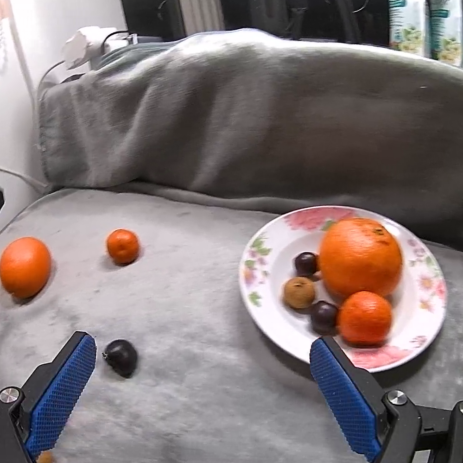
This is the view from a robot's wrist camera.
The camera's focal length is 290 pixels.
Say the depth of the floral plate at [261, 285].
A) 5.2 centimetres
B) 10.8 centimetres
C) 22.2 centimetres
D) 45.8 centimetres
C
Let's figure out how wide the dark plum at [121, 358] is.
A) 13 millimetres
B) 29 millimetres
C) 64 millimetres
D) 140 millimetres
B
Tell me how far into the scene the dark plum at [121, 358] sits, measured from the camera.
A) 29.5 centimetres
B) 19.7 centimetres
B
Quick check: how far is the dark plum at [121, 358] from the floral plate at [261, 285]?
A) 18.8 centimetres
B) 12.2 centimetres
B
